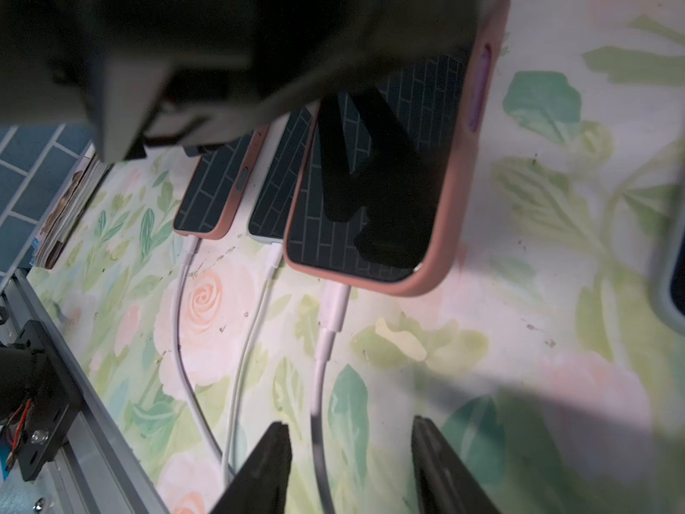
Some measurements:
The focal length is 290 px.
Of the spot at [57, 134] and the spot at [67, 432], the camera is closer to the spot at [67, 432].
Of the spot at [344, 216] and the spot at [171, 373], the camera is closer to the spot at [344, 216].
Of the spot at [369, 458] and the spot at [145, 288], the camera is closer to the spot at [369, 458].
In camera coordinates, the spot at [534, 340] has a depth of 11.7 cm.
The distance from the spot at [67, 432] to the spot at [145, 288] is 13.2 cm.
